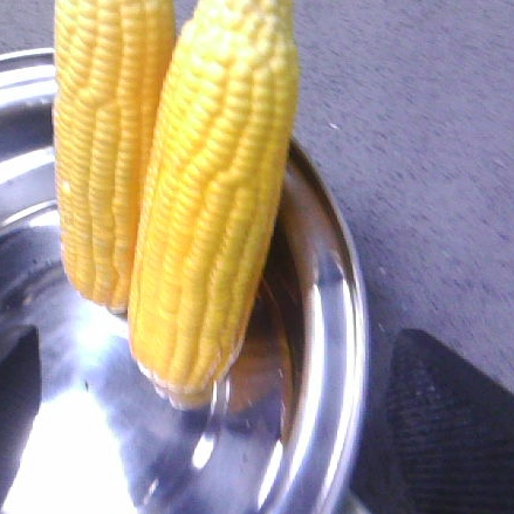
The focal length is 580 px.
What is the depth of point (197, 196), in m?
0.189
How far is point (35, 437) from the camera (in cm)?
27.1
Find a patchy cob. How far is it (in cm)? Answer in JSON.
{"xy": [226, 111], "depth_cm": 17.2}
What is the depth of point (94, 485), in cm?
25.8
